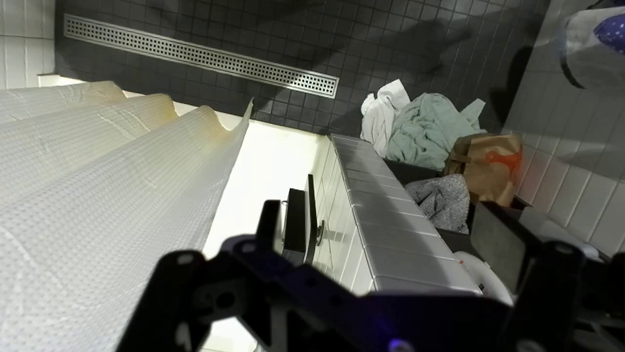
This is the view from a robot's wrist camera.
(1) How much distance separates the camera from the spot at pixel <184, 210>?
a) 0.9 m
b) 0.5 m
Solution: b)
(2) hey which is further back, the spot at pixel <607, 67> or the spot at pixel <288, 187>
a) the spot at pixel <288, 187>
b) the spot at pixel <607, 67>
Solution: a)
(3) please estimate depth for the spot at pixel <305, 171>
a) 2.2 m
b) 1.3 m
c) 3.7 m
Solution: b)
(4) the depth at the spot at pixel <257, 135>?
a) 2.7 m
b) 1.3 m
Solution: b)
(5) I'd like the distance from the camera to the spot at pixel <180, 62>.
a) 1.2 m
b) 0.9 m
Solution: a)
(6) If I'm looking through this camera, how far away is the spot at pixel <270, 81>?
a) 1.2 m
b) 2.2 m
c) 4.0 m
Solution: a)
